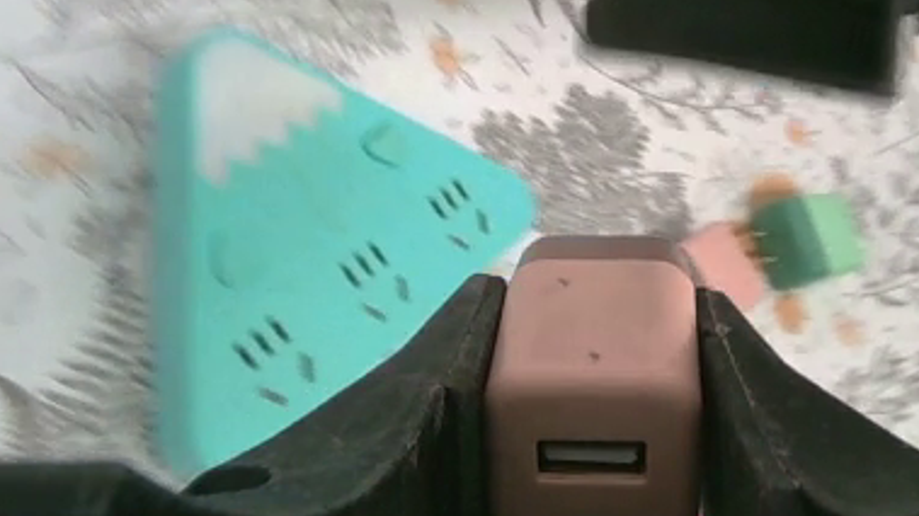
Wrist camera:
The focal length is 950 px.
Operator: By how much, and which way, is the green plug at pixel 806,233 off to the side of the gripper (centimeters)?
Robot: right by 9.8
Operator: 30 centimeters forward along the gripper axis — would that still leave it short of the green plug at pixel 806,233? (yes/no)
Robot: no
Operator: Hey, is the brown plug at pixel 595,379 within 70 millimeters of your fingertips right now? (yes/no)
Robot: yes
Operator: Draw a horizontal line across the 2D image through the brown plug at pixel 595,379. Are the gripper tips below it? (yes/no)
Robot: no
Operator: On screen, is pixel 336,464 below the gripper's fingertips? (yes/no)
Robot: yes
